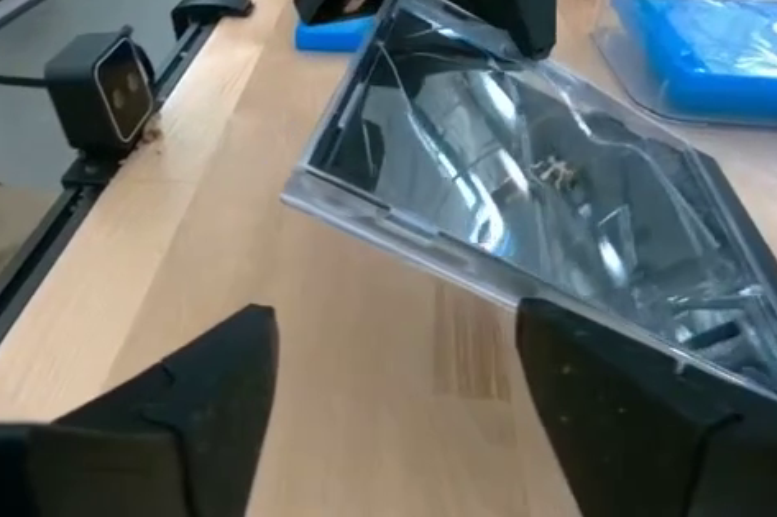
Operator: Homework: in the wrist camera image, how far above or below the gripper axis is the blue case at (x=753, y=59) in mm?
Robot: up: 37
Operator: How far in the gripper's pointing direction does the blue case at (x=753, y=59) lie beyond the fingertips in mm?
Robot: 244
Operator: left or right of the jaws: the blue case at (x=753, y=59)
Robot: right
